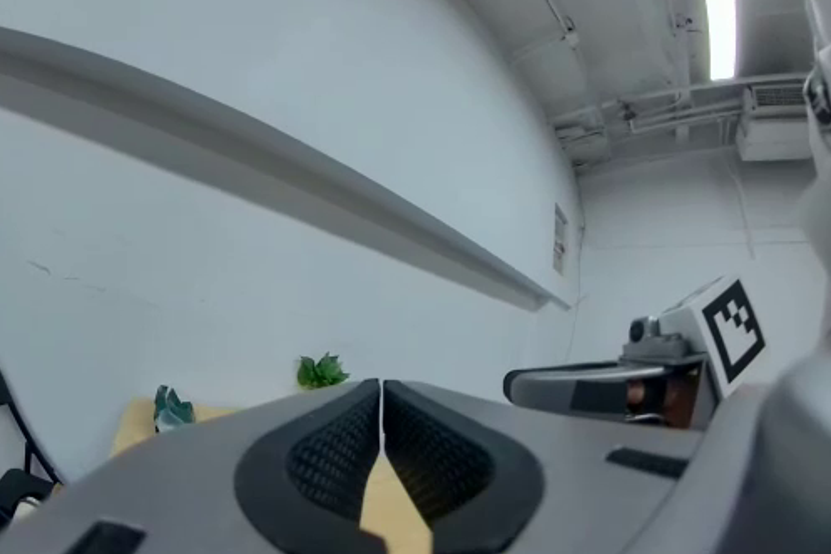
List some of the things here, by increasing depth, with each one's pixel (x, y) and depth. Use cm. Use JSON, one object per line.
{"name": "teal object", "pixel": [171, 412], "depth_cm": 37.6}
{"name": "green potted plant", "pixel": [326, 372], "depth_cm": 78.1}

